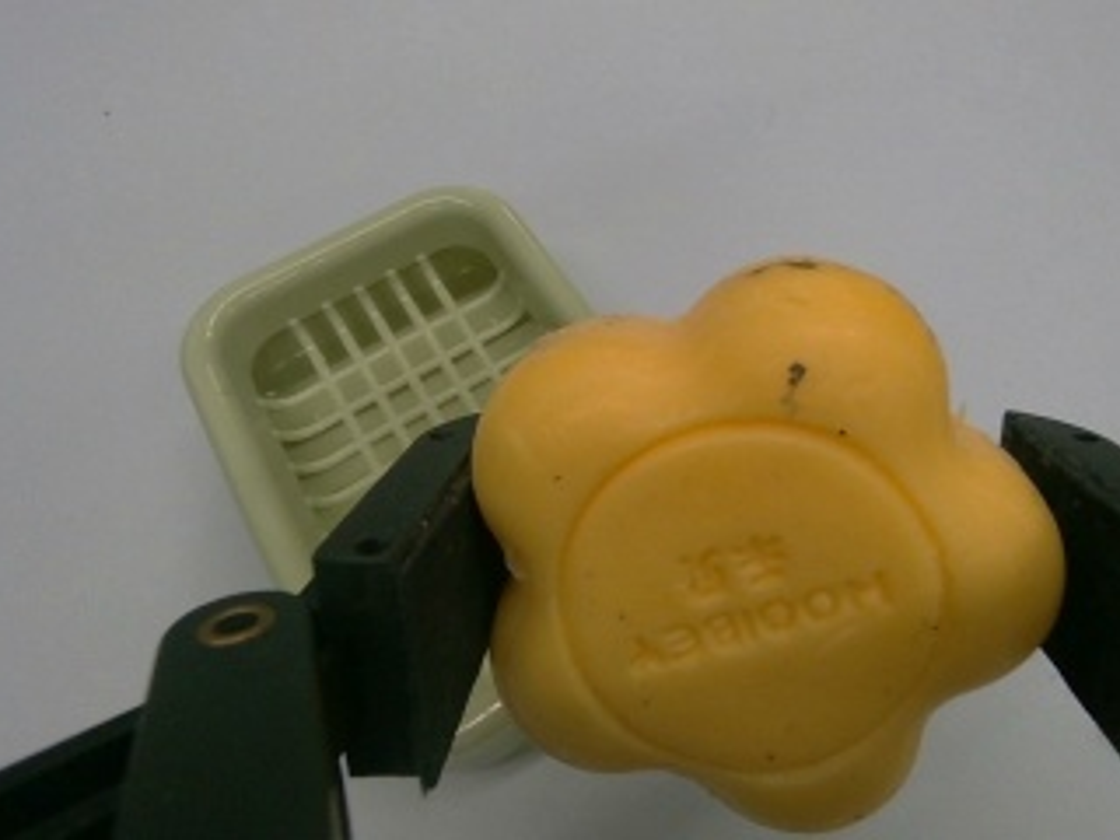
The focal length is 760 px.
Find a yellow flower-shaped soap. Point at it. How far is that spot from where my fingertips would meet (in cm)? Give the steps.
Where the fingertips would meet: pixel (737, 470), depth ≈ 11.4 cm
Yellow flower-shaped soap: pixel (778, 537), depth ≈ 6.8 cm
Forward = object depth − fingertip depth = 6.8 − 11.4 = -4.6 cm
Right of the fingertips ≈ 0.0 cm
Down from the fingertips ≈ 0.3 cm
Straight-line distance = √(forward² + right² + down²) = √((-4.6)² + 0.0² + 0.3²) = 4.6 cm
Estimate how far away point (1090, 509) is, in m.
0.08
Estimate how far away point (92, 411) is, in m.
0.20
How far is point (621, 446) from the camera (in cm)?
6.9
